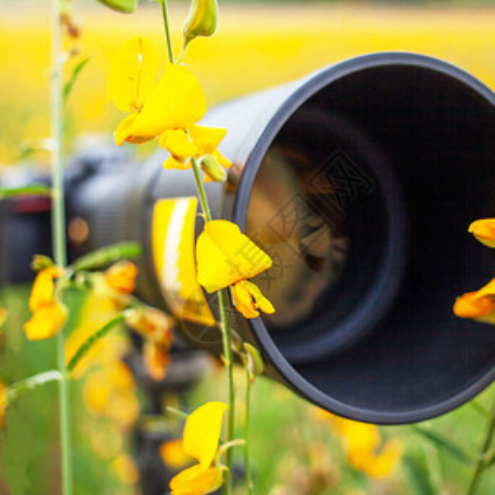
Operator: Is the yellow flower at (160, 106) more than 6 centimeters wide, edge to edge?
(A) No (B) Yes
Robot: A
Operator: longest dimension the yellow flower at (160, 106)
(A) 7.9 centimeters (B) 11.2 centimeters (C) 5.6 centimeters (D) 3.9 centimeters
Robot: C
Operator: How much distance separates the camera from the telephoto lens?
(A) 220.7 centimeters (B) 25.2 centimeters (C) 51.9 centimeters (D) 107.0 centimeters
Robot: C
